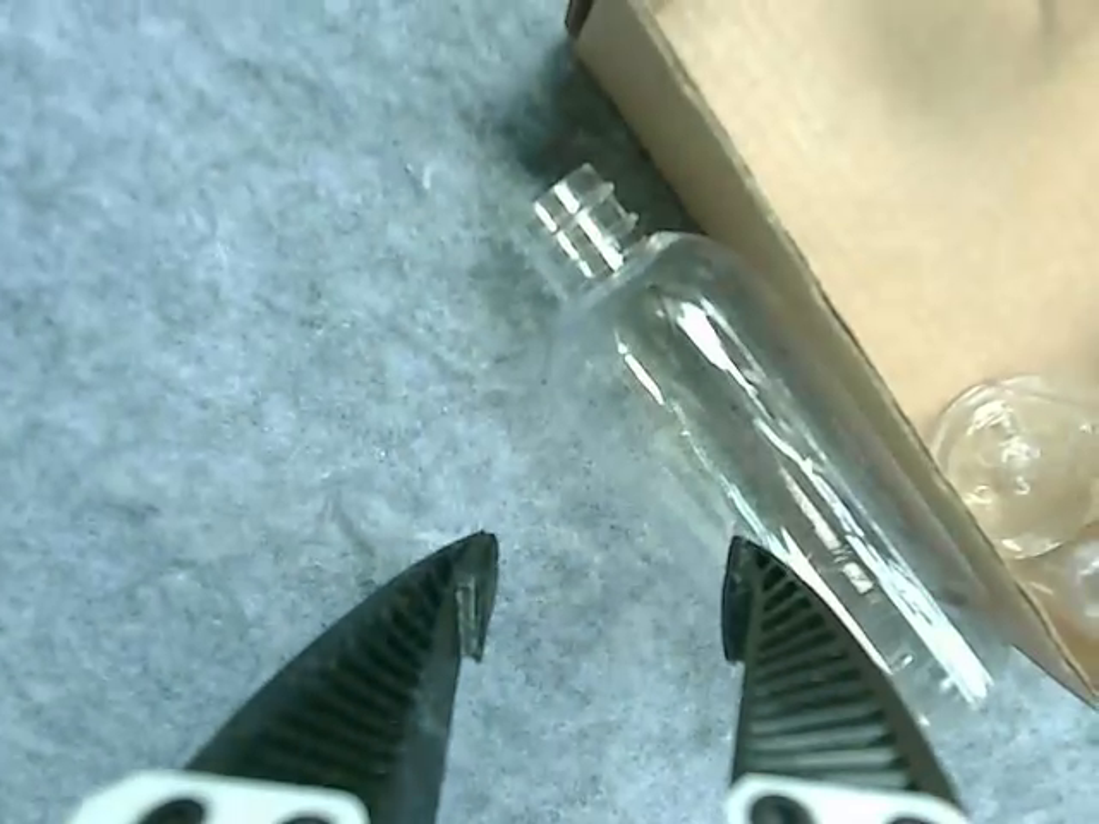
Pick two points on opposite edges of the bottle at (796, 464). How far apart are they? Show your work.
True size: about 14.1 cm
Edge pixels: (552, 187), (991, 686)
Apparent size = sqrt((991 - 552)^2 + (686 - 187)^2) = 665 px
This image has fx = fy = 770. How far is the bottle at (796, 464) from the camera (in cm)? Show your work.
Distance = focal length * true size / apparent size = 770 * 14.1 / 665 = 16.3 cm
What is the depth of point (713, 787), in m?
0.170
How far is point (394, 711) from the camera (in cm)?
8.9
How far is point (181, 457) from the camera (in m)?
0.147
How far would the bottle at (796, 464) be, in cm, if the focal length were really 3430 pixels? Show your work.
Distance = focal length * true size / apparent size = 3430 * 14.1 / 665 = 72.7 cm
